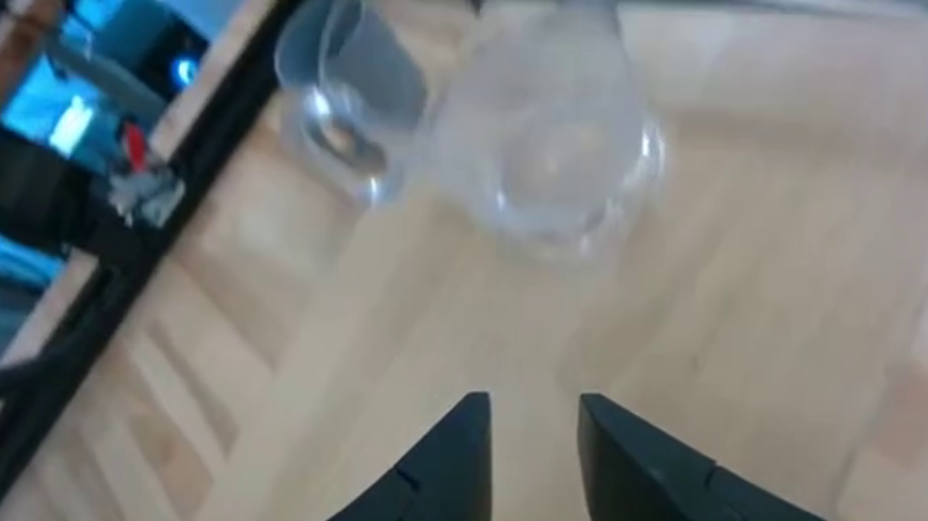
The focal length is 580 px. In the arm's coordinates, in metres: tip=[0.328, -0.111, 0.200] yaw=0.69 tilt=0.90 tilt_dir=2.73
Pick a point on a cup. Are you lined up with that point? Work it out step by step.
Cup: pixel (546, 137)
Going straight down, the gripper lands at: (646, 465)
Gap right in the image: about -0.022 m
Gap up in the image: about 0.119 m
Image right, in the arm's axes = (cos(yaw), sin(yaw)) = (cos(0.69), sin(0.69)) = (0.771, 0.637)
Image up, in the arm's axes = (-sin(yaw), cos(yaw)) = (-0.637, 0.771)
Move = gap right * image right + gap up * image up = -0.022 * (0.771, 0.637) + 0.119 * (-0.637, 0.771) = (-0.093, 0.078) m
Target = tip + move = (0.328, -0.111) + (-0.093, 0.078) = (0.235, -0.033) m
Distance to move = sqrt((-0.093)^2 + 0.078^2) = 0.121 m
Lined up (within 0.02 m)? 0.121 >= 0.02, so no
